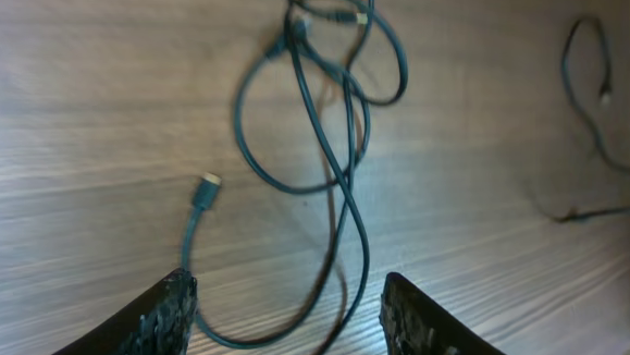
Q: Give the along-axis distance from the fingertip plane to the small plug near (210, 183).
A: Around 17.0 cm.
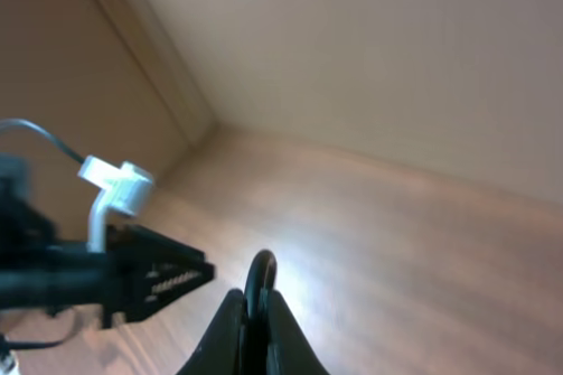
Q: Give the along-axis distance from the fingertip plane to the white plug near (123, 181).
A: Around 19.9 cm.
